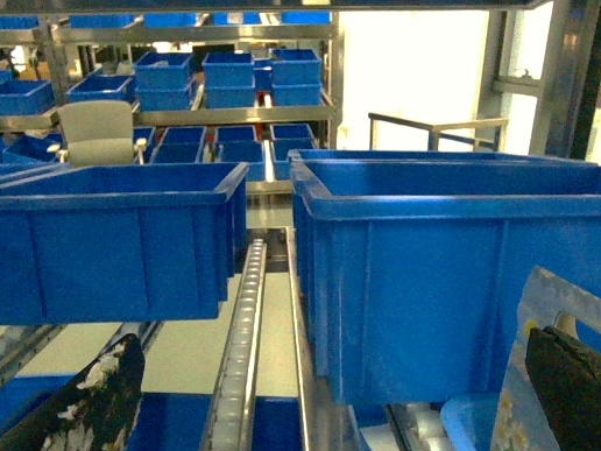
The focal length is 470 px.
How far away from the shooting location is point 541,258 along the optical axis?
35.4 cm

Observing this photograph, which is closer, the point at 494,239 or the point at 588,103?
the point at 494,239

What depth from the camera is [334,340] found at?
1.188 ft

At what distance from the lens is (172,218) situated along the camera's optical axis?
57.6 centimetres

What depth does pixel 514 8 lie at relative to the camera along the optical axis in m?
0.890

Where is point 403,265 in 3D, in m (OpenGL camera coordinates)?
(0.076, -0.030, -0.347)

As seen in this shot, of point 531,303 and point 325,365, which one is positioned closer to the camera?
point 531,303

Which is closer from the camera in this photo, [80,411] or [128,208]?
[80,411]

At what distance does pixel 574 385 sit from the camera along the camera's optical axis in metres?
0.087

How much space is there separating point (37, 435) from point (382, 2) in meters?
0.938

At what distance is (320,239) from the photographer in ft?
1.168

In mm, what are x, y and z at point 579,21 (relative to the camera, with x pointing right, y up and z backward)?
(470, 344, -795)

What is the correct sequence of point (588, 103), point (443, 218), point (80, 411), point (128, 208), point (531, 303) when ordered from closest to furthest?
1. point (80, 411)
2. point (531, 303)
3. point (443, 218)
4. point (128, 208)
5. point (588, 103)

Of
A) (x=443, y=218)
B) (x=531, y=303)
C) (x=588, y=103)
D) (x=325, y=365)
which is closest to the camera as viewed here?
(x=531, y=303)

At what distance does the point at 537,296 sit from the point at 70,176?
32.18 inches

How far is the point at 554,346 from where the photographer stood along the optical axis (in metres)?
0.094

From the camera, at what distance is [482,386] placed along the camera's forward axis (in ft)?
1.236

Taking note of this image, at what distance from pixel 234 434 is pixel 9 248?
0.384 m

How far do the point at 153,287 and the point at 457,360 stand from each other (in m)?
0.390

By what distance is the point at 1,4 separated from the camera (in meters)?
0.833

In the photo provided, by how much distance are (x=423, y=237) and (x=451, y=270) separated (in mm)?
36

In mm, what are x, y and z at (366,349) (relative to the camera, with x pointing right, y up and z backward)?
(51, -96, -361)

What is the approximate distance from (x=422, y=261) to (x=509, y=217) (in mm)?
69
